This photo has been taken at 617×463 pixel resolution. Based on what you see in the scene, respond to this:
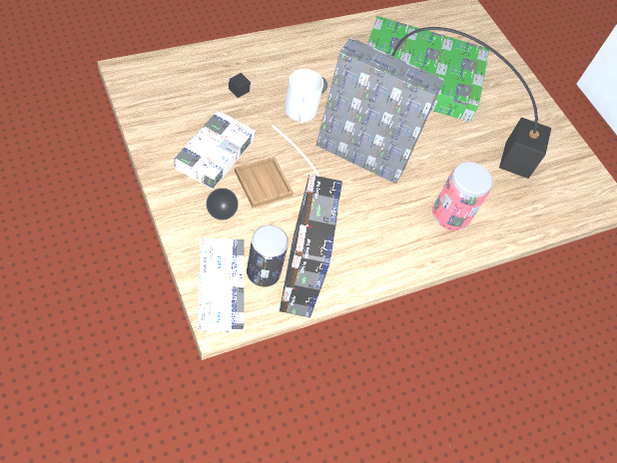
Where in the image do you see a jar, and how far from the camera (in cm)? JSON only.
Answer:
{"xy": [462, 196], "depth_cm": 134.4}

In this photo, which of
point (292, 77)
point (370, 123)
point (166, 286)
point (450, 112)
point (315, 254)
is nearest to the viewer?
point (315, 254)

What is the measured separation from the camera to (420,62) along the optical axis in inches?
63.68

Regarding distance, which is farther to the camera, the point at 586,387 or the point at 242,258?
the point at 586,387

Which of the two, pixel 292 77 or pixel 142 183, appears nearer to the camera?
pixel 142 183

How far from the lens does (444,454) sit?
6.970 feet

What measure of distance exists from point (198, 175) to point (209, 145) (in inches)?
2.88

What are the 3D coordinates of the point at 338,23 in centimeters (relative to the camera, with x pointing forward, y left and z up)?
(173.2, -7.5, 51.9)

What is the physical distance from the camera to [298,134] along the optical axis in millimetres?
1518

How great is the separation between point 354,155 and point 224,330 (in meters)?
0.486

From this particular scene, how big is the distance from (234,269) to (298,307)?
5.40 inches

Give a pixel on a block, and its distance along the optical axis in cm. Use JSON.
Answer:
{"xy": [239, 85], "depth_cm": 152.3}

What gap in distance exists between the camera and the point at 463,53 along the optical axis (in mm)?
1656

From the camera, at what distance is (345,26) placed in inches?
68.12

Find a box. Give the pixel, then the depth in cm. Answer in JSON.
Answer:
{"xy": [310, 245], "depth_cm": 112.3}

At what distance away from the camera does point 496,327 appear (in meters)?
2.393

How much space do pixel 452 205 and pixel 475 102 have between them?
32.4 centimetres

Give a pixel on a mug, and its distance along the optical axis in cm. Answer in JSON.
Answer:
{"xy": [304, 102], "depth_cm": 146.7}

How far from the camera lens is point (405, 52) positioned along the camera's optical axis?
1.628 metres

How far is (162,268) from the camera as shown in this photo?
2.313 meters

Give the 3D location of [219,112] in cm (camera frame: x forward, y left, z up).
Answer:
(147.2, 19.2, 25.5)
